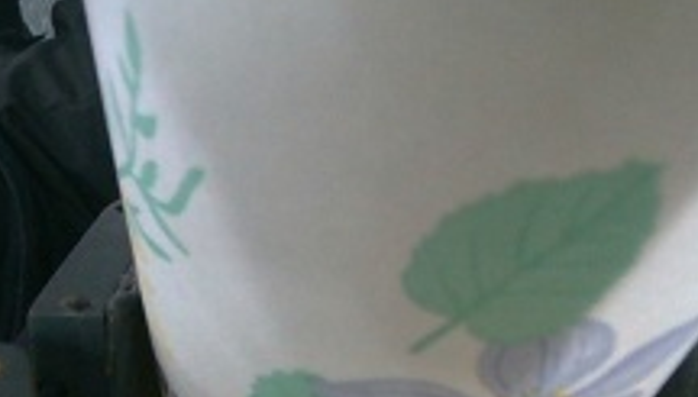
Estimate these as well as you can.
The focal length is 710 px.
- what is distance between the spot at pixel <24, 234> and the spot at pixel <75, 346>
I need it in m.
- 0.204 m
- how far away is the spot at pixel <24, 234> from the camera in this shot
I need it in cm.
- 25.3 cm
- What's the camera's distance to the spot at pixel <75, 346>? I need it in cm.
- 7.1 cm
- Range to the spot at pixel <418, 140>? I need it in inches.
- 1.7 in
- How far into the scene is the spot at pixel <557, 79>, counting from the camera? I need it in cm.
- 3.9 cm
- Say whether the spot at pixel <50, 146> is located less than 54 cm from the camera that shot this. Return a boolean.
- true
